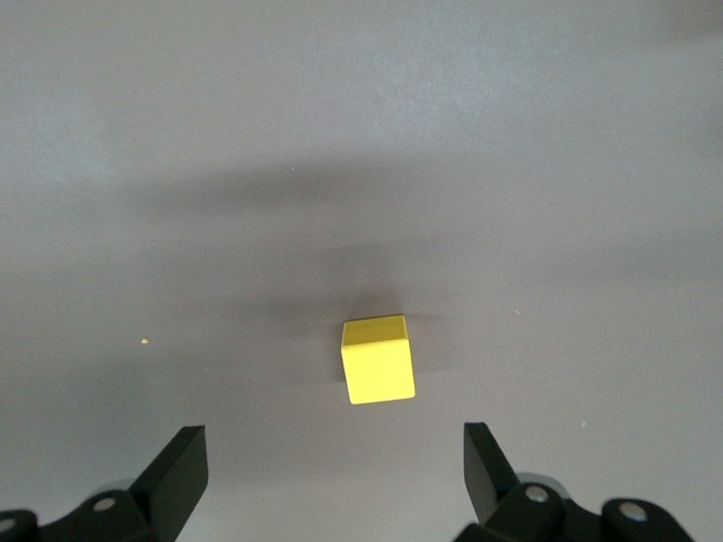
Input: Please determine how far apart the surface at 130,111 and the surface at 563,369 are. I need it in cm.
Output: ~39.9 cm.
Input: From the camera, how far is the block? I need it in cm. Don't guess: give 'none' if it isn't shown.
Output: ~31.9 cm.
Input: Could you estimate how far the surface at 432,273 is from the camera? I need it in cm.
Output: ~34.8 cm.
